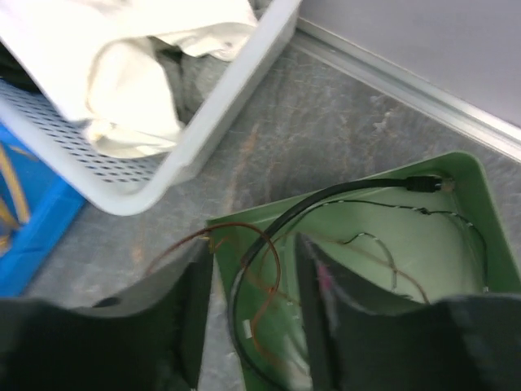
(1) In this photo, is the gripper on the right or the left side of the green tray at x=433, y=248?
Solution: left
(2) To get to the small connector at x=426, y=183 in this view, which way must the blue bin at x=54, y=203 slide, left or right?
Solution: right
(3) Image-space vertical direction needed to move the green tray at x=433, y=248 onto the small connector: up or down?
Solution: up
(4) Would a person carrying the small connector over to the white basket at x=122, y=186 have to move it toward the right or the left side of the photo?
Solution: left
